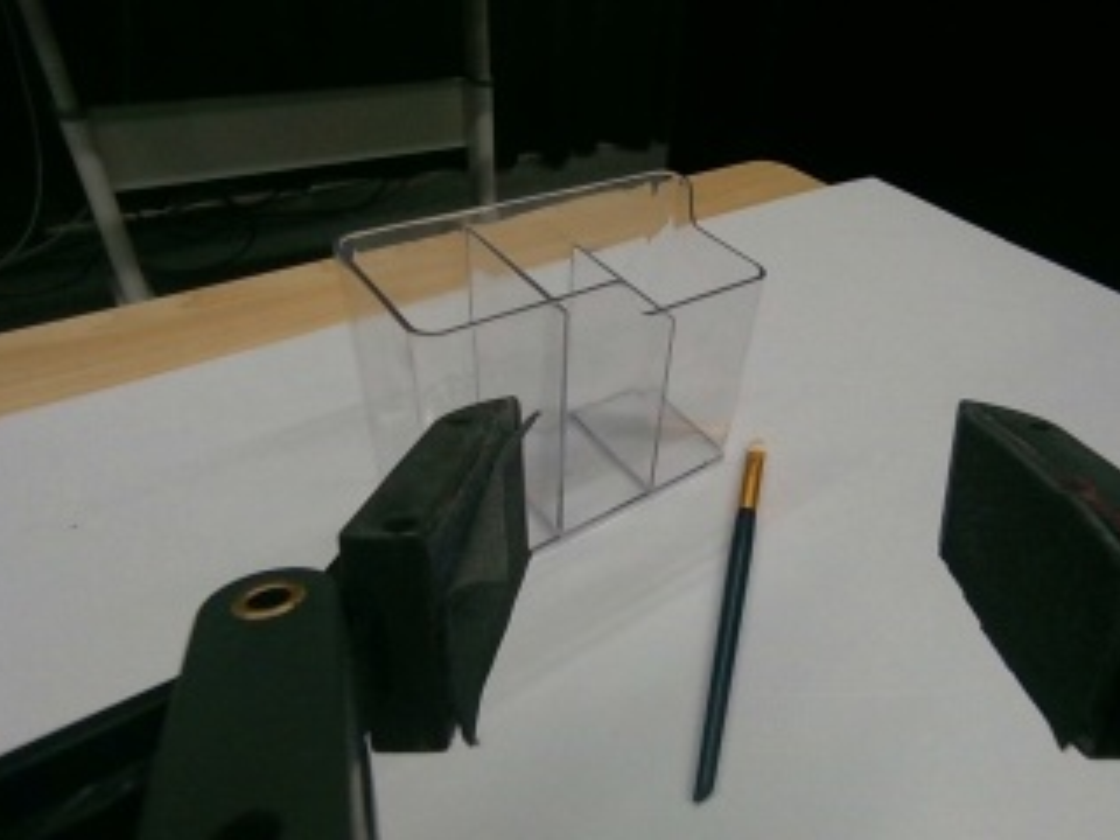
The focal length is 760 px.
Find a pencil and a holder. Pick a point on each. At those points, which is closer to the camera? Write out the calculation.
Pencil: at (740, 547), depth: about 27.2 cm
Holder: at (561, 299), depth: about 20.6 cm
Depths: 20.6 < 27.2
Answer: holder
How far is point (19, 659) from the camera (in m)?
0.214
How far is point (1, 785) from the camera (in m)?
0.055
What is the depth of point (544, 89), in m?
2.163
